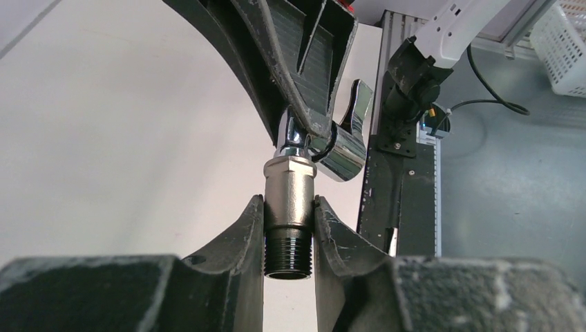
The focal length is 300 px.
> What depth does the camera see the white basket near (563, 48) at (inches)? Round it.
24 in
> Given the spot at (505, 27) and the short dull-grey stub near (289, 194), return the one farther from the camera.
the spot at (505, 27)
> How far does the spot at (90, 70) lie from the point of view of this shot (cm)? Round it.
56 cm
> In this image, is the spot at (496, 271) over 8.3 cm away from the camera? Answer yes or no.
no
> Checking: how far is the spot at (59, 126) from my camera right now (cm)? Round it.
50 cm
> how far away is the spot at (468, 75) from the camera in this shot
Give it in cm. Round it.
65 cm
